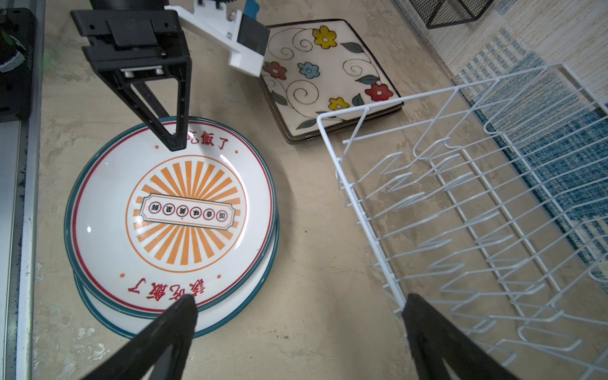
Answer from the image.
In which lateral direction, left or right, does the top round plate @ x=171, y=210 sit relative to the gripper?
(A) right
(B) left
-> B
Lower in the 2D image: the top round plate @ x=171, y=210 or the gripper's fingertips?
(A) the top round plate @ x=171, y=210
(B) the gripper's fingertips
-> B
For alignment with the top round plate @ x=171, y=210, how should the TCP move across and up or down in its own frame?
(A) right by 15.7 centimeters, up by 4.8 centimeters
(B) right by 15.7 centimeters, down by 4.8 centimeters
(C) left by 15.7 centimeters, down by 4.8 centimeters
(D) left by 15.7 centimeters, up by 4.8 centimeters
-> C
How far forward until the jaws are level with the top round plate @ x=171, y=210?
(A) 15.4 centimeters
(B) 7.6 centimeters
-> A
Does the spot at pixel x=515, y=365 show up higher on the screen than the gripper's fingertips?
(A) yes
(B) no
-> B
